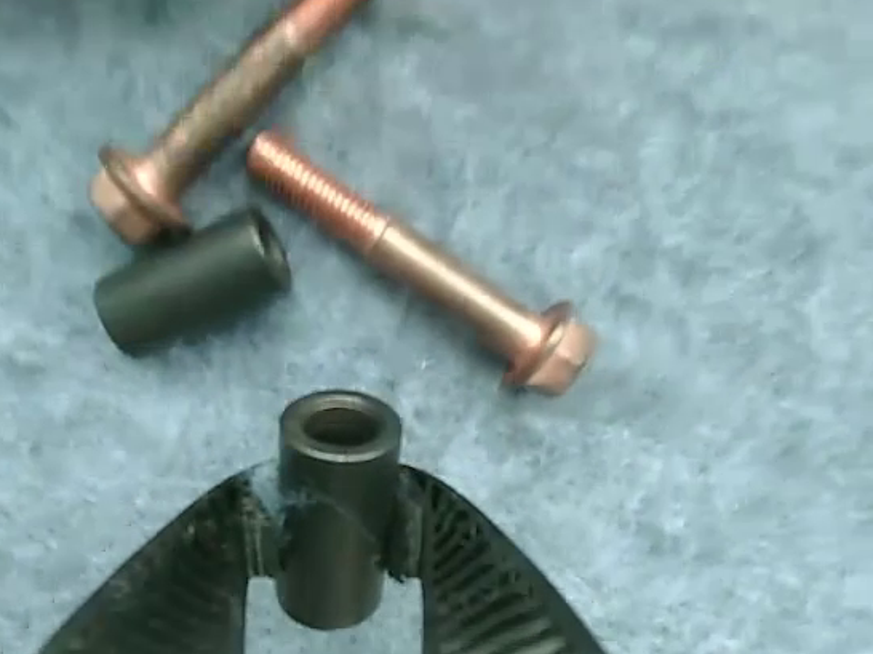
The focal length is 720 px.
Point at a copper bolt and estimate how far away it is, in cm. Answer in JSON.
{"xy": [547, 346], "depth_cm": 13.3}
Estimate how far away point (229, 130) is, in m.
0.132
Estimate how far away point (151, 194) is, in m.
0.130
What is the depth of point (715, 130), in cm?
13.5
